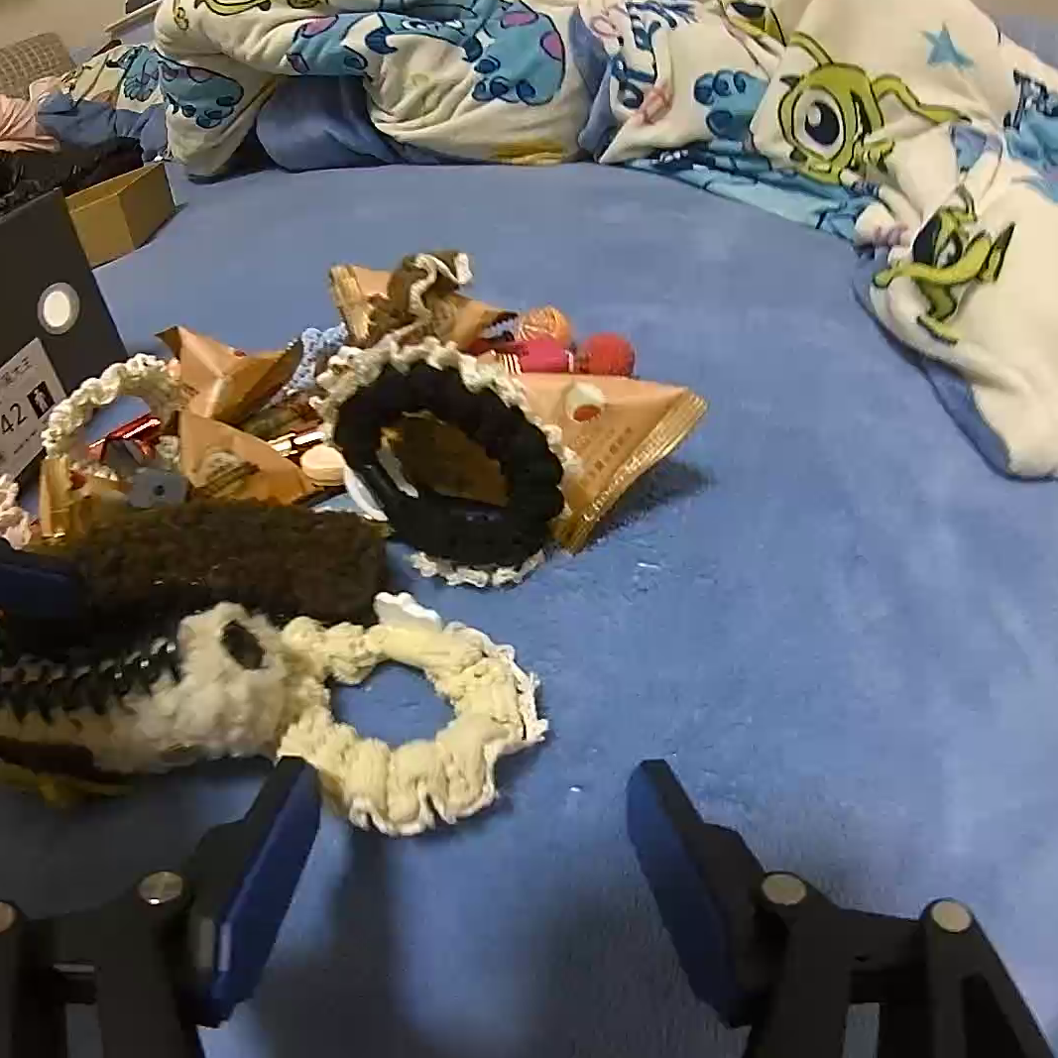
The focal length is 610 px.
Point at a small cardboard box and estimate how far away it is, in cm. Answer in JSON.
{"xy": [115, 212], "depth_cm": 47.6}
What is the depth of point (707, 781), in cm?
13.1
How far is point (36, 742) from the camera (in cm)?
12.9
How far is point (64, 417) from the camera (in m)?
0.194
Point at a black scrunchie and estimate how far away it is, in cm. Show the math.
Pixel: (457, 530)
Edges: (378, 377), (530, 556)
Span in pixels = sqrt((530 - 378)^2 + (556 - 377)^2) = 235 px
True span: about 6.4 cm
Depth = focal length * true span / span in pixels = 610 * 6.4 / 235 = 16.6 cm
